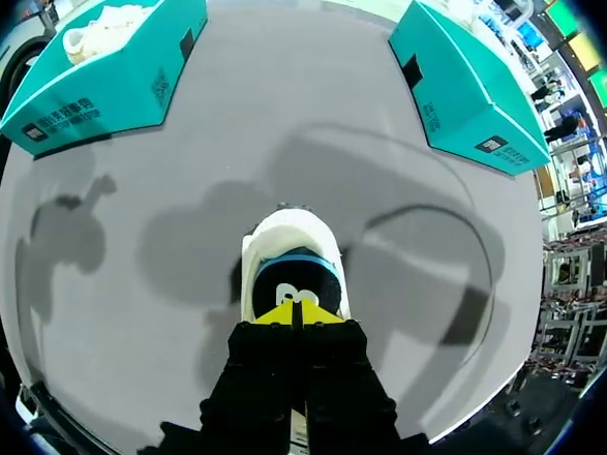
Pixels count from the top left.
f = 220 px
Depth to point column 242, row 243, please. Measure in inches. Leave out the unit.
8.9
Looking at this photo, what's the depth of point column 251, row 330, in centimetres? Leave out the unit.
7.9
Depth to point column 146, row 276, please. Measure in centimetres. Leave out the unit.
19.8
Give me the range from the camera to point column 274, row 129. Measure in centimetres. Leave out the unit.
25.0
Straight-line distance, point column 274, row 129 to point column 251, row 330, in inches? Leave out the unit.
9.3
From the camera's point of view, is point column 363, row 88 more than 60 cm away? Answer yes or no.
No.
